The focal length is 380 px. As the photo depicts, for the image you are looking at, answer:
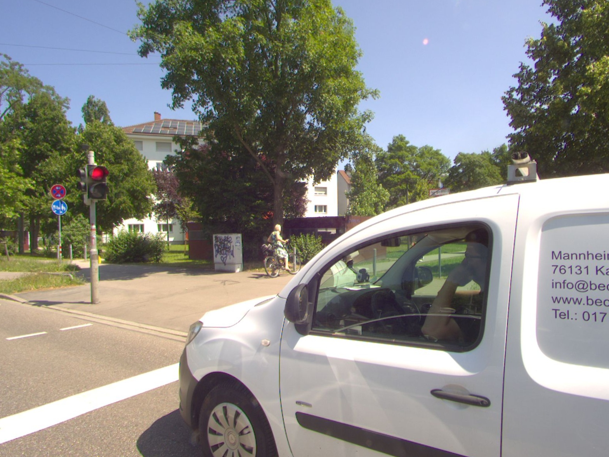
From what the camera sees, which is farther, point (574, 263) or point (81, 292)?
point (81, 292)

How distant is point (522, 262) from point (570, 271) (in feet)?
0.53

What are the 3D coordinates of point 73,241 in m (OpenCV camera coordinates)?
(-15.36, 0.84, 26.13)

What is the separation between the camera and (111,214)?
1190 inches

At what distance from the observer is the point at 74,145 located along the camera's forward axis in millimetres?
34581

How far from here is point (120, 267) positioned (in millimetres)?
17069

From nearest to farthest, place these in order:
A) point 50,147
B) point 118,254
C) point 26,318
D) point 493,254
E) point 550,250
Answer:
1. point 550,250
2. point 493,254
3. point 26,318
4. point 118,254
5. point 50,147

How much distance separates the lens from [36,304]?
357 inches

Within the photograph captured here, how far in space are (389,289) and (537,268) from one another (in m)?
1.97

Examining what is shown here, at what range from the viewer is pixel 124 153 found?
31484 mm

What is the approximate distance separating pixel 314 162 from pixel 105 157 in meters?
20.6

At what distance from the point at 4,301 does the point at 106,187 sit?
152 inches

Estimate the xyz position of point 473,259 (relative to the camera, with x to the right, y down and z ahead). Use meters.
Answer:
(0.81, 0.14, 1.78)

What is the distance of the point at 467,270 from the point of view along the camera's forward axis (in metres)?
1.77

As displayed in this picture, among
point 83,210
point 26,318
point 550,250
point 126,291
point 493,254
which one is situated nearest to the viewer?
point 550,250

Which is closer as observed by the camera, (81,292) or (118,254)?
(81,292)

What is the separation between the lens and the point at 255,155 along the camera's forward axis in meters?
15.8

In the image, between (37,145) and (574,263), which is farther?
(37,145)

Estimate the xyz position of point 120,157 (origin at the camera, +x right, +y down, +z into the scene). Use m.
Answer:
(-14.14, -5.28, 30.28)

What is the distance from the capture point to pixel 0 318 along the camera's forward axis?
7519 millimetres

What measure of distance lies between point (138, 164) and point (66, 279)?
2134cm

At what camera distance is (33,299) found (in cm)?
968

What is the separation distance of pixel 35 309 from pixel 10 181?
13871 mm
